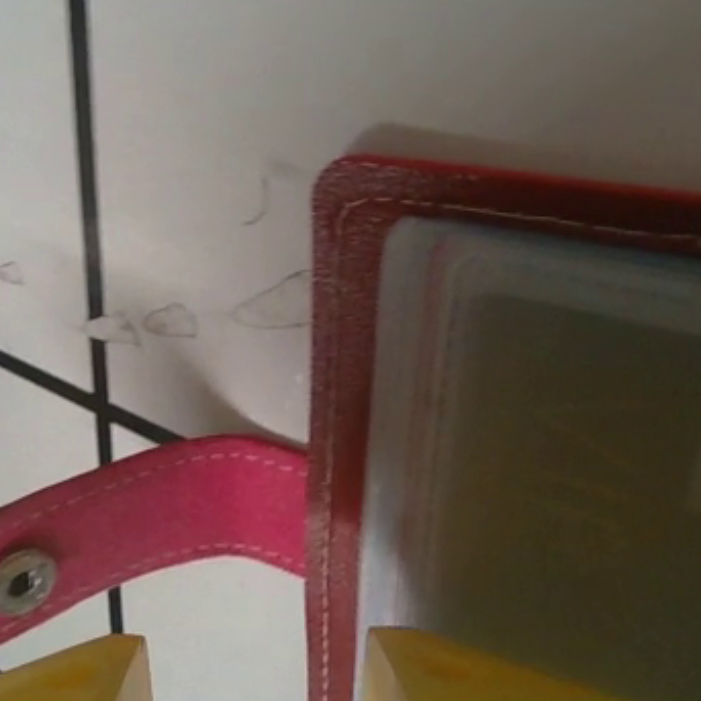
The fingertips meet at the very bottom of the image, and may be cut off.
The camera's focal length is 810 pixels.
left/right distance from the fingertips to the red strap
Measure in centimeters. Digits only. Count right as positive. -1.6
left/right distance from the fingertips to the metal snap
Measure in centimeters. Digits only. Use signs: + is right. -3.1
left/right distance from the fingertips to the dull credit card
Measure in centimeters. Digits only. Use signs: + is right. 3.7
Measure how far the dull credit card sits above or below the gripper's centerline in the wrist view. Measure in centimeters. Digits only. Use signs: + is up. 2.3
